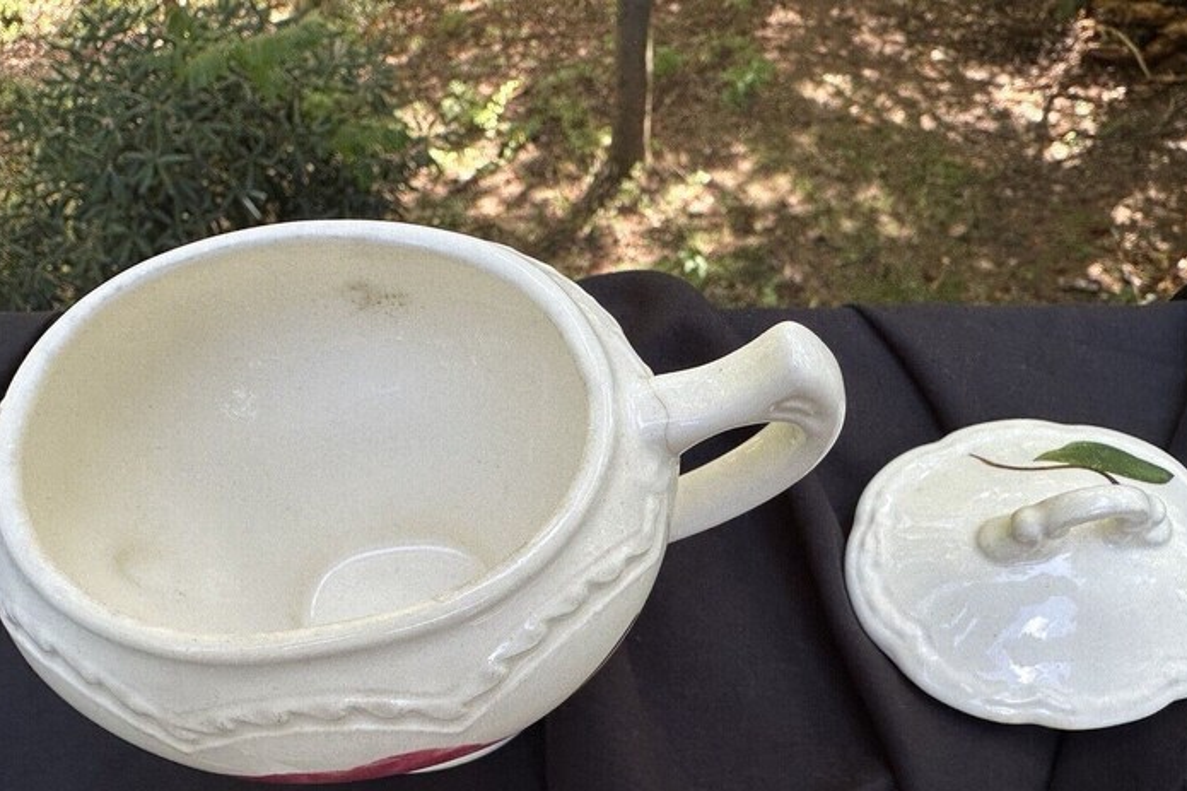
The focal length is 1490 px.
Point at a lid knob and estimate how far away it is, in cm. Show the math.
Position in the image: (1075, 513)
Edges: (976, 537), (1165, 509)
Apparent span = sqrt((1165 - 976)^2 + (537 - 509)^2) = 191 px
True span ≈ 3.9 cm
Depth = focal length * true span / apparent span = 1490 * 3.9 / 191 = 30.4 cm
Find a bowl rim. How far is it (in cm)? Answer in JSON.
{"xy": [332, 631], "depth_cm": 24.2}
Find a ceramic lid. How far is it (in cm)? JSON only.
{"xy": [1049, 573], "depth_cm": 31.5}
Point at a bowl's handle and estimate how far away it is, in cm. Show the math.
Position in the image: (743, 400)
Edges: (670, 540), (820, 340)
Apparent span = sqrt((820 - 670)^2 + (540 - 340)^2) = 250 px
True span ≈ 4.4 cm
Depth = focal length * true span / apparent span = 1490 * 4.4 / 250 = 26.2 cm
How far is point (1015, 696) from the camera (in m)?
0.31
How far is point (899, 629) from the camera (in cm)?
32.3
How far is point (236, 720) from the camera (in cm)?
24.8
